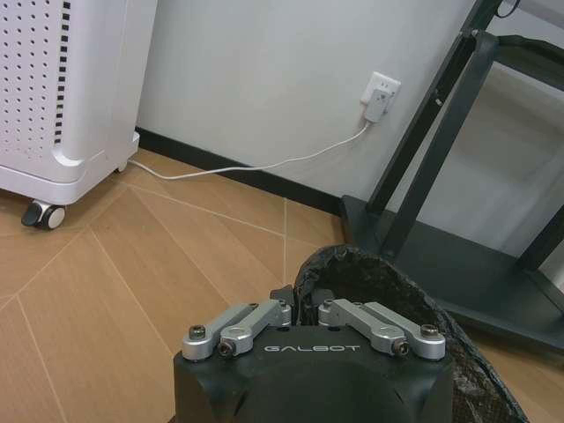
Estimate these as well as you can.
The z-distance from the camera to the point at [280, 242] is 86.4 cm.
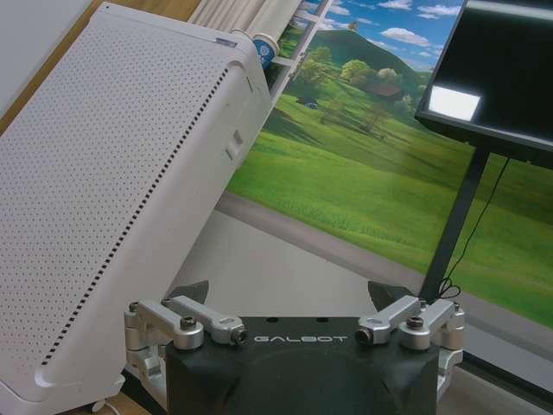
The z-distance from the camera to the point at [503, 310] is 97.5 cm.
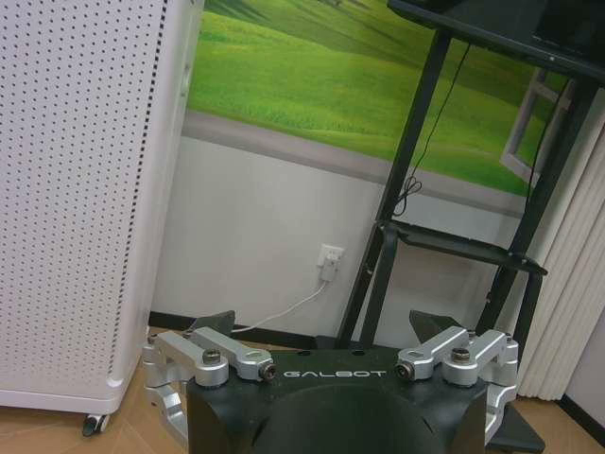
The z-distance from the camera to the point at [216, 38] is 109.4 cm.
